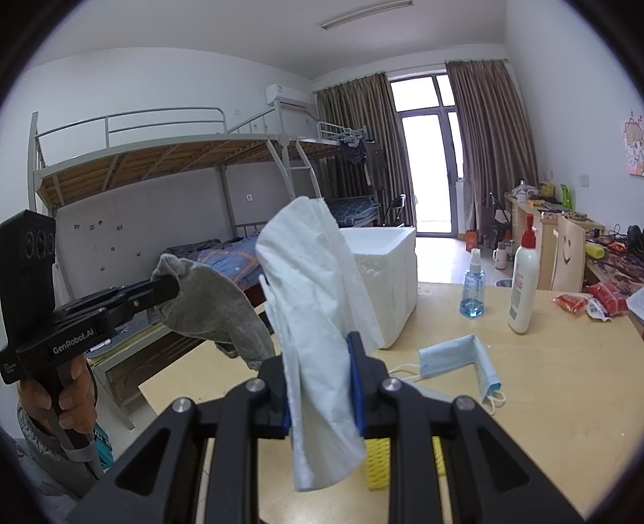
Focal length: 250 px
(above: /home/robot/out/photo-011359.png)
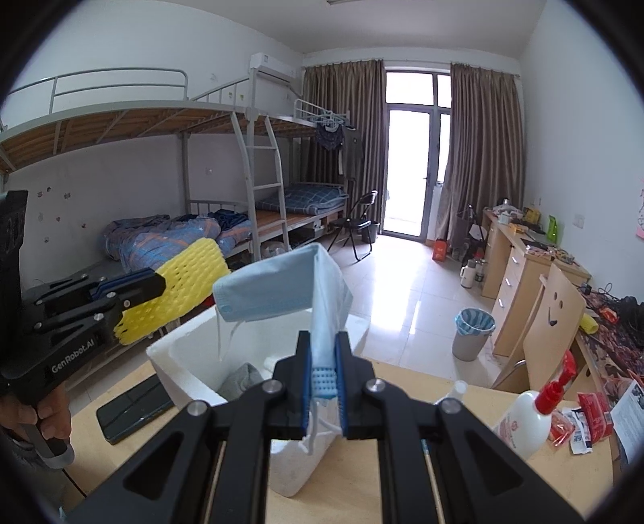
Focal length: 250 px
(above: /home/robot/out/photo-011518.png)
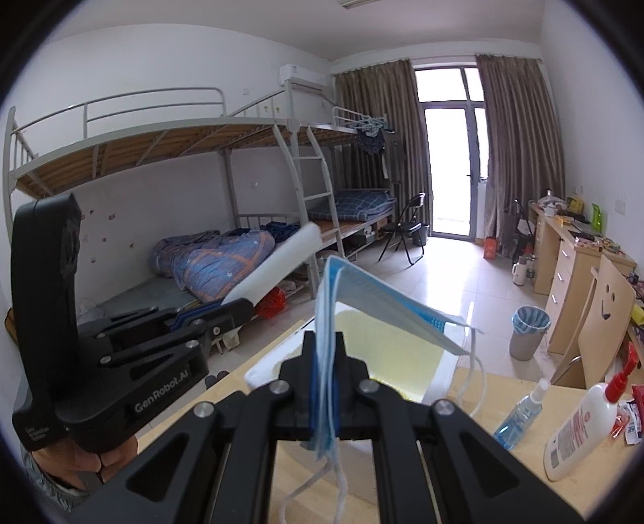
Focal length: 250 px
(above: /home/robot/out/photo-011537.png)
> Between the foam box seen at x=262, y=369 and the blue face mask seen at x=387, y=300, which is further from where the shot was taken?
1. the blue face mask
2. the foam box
2. the foam box
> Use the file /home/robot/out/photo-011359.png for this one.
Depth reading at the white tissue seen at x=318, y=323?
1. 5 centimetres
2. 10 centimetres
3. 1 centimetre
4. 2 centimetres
2. 10 centimetres
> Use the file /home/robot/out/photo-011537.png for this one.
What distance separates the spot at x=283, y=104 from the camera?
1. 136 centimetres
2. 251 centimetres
2. 251 centimetres
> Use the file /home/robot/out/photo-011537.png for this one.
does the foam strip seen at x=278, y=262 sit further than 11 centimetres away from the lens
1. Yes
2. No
1. Yes
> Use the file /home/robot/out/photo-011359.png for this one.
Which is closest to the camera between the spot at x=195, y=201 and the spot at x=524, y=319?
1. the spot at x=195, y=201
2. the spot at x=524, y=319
2. the spot at x=524, y=319
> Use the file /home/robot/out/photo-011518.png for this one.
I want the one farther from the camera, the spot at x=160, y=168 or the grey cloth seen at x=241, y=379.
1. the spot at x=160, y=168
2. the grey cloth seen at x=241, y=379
1. the spot at x=160, y=168
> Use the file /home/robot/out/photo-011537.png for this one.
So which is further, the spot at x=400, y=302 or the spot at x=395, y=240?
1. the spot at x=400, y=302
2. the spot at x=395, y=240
2. the spot at x=395, y=240
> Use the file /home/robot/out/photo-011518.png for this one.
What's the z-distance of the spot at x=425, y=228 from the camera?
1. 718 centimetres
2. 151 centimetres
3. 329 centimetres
3. 329 centimetres
